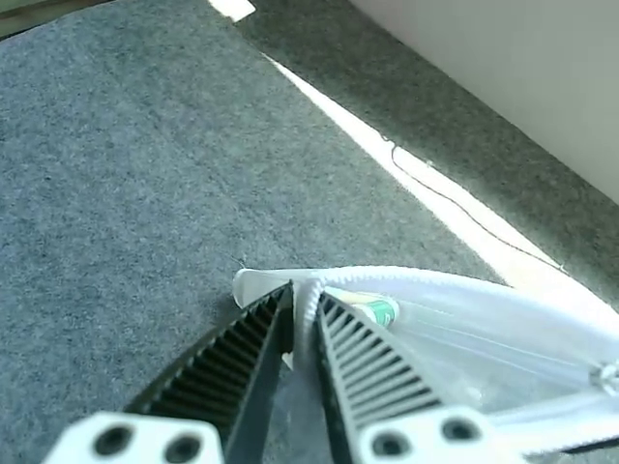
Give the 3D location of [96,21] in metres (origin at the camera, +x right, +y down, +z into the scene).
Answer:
(-0.208, -0.205, 0.429)

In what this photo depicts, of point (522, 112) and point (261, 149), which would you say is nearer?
point (261, 149)

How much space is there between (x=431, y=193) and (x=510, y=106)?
6.04 inches

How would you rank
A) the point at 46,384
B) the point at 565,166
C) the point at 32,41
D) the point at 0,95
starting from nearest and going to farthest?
the point at 46,384 < the point at 0,95 < the point at 32,41 < the point at 565,166

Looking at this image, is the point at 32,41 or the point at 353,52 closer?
the point at 32,41

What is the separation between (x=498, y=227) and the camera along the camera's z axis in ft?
1.304

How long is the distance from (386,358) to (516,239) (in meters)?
0.347

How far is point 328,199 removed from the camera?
1.233ft

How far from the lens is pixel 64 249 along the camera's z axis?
0.308 m

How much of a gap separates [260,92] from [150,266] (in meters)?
0.206

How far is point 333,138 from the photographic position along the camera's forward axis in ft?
1.357

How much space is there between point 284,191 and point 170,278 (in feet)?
0.389

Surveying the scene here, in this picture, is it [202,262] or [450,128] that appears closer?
[202,262]

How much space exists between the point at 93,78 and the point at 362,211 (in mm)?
267

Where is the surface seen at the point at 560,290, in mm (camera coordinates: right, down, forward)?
(215, 51, 375)

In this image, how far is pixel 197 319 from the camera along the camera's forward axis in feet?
0.987

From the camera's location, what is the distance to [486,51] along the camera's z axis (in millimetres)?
450

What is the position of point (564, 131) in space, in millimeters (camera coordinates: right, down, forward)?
(257, -99, 442)

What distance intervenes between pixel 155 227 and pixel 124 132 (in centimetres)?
9.7

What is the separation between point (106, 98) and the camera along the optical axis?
384 millimetres

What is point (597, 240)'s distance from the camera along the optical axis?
41.4 cm

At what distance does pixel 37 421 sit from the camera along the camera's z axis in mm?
253

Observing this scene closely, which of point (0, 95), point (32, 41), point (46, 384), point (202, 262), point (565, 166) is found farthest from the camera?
point (565, 166)
